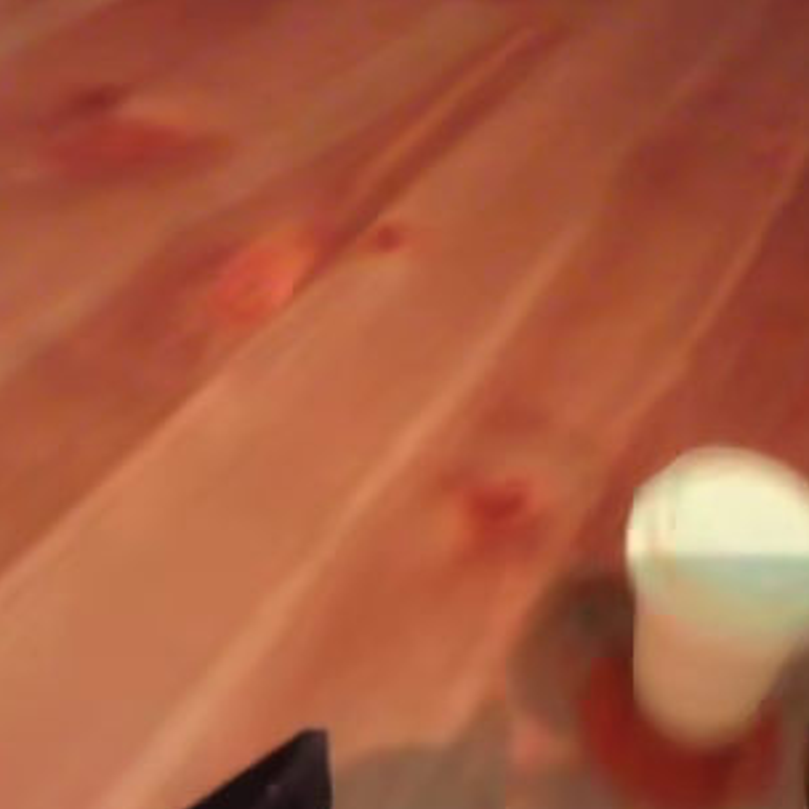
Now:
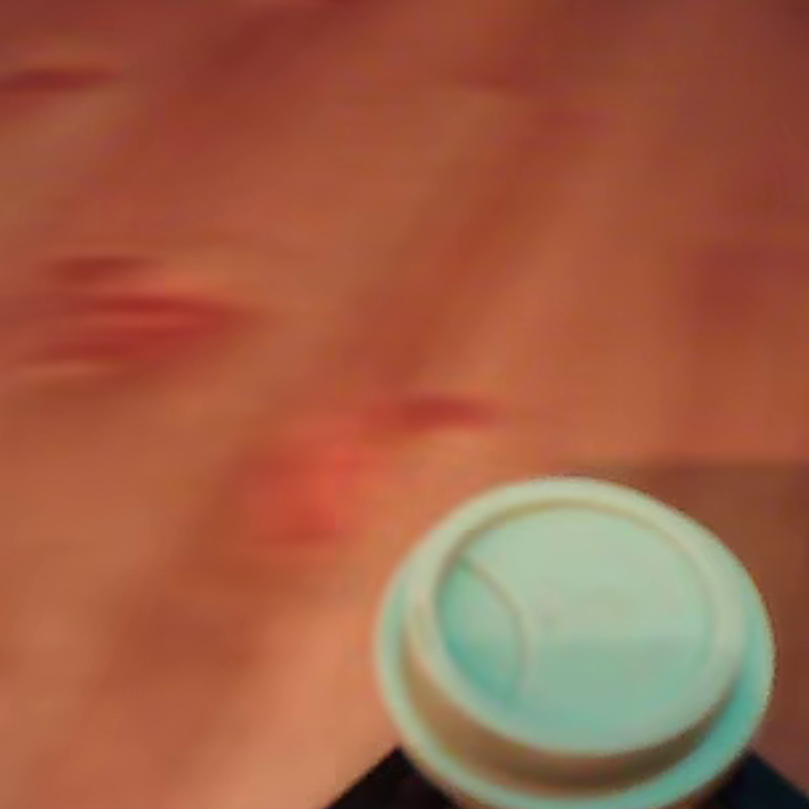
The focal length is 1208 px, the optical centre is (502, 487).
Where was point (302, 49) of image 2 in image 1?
out of view
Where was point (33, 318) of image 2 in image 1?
[12, 123]
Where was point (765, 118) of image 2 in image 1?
[740, 49]
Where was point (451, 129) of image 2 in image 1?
[439, 26]
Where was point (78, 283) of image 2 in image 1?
[61, 103]
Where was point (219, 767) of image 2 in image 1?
[87, 473]
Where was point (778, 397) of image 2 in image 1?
[692, 261]
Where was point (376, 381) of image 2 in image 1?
[314, 206]
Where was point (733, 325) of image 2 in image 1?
[664, 203]
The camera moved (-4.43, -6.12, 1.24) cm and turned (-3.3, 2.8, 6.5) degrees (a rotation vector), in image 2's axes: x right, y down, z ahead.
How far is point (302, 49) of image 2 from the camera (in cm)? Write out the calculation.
In image 1: out of view, so can't triangulate
Depth ≈ 42.3 cm
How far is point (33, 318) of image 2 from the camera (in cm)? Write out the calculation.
In image 1: (12, 123)
Lens distortion: small
Without the rotation = (12, 123) rotated by (3.3, -2.8, -6.5) degrees = (-112, 101)
Disparity in y = 101 − 318 = -217 px
Pixels from centre = 101 − 487 = -386 px
Depth = (focal length × move down − pixels from centre × move ahead) / disparity = (1208 × (-6.12) − (-386) × 1.24) / (-217) = (-7392.96 − (-478.64)) / (-217) = -6914.32 / (-217) = 31.9 cm
